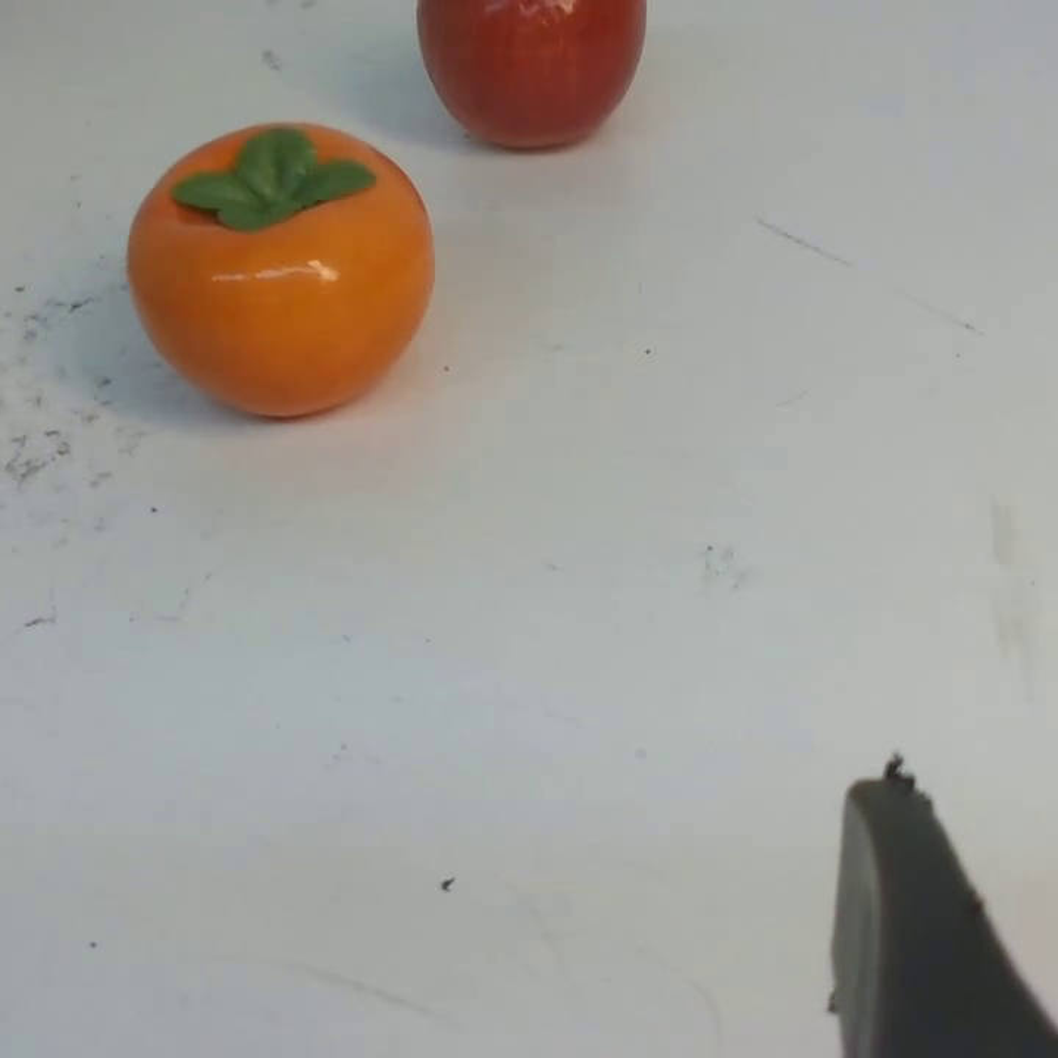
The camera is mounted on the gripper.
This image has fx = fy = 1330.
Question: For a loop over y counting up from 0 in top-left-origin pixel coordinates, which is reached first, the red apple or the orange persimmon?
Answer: The red apple.

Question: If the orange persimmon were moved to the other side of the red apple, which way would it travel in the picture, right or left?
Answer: Right.

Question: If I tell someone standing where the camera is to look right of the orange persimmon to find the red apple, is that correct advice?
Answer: Yes.

